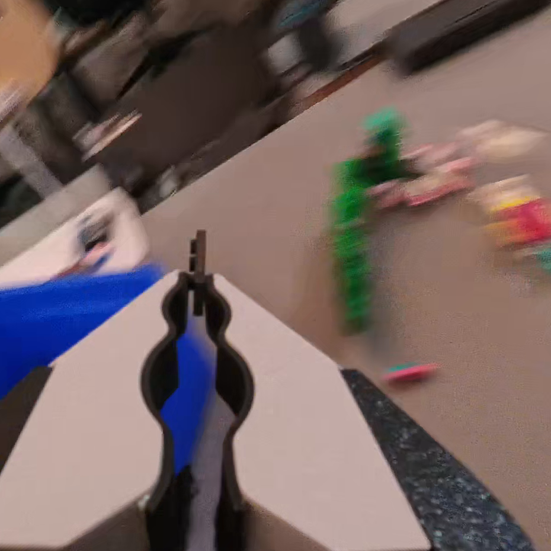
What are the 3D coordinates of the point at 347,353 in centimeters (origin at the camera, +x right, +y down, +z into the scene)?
(4.2, 5.2, 31.0)

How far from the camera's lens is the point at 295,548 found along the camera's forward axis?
0.210 ft

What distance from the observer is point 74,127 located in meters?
2.149

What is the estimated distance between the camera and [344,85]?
1.693 feet

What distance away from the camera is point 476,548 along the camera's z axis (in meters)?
0.066

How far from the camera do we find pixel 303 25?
516 mm

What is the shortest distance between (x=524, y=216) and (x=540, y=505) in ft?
0.527

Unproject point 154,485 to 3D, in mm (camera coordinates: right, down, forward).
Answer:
(-18, 32, 67)

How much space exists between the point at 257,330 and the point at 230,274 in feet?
0.969

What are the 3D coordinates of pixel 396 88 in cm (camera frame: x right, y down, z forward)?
(10.0, -16.2, 47.2)

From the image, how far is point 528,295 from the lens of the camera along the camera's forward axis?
0.969 feet

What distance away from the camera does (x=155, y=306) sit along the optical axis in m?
0.111

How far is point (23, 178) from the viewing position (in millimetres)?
2303

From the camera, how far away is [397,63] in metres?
0.471
